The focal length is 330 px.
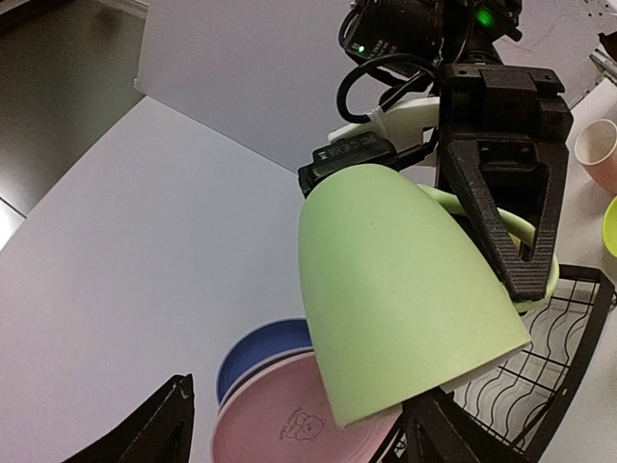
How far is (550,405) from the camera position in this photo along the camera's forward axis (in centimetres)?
26.3

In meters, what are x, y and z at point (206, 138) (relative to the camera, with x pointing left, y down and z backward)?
(0.260, -0.243, -0.871)

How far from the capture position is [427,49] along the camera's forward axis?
0.18m

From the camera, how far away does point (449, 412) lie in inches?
2.65

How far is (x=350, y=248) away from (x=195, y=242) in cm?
63.3

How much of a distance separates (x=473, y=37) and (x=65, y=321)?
2.357 feet

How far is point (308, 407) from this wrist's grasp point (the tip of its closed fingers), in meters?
0.23

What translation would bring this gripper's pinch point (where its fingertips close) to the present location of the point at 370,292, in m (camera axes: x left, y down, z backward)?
(-0.024, -0.030, -0.015)

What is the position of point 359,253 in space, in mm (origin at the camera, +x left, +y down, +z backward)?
(-22, 10, -118)

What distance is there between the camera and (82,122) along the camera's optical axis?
736 mm

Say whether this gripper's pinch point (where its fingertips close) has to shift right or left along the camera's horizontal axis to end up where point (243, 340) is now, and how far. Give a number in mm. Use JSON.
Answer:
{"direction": "left", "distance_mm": 66}

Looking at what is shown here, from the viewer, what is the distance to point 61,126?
699 millimetres

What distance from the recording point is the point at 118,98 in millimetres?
829

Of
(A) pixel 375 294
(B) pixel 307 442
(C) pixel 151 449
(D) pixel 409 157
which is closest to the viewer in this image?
(C) pixel 151 449

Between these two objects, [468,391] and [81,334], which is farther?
[81,334]

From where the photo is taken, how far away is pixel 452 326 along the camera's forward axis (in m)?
0.09

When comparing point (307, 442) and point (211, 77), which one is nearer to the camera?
point (307, 442)

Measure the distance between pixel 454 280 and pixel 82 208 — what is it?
0.75m

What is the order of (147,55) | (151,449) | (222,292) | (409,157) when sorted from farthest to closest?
(147,55) → (222,292) → (409,157) → (151,449)

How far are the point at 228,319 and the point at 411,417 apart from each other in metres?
0.60

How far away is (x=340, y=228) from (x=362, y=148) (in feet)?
0.18

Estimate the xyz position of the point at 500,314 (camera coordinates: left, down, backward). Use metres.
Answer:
(-0.066, 0.029, -0.092)

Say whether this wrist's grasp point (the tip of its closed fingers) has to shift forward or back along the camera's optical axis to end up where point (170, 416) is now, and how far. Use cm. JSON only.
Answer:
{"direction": "back", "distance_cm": 1.9}

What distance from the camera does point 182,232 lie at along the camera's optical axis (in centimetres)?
70.1

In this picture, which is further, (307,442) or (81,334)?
(81,334)

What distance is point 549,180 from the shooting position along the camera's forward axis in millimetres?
119

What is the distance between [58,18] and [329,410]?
1572 millimetres
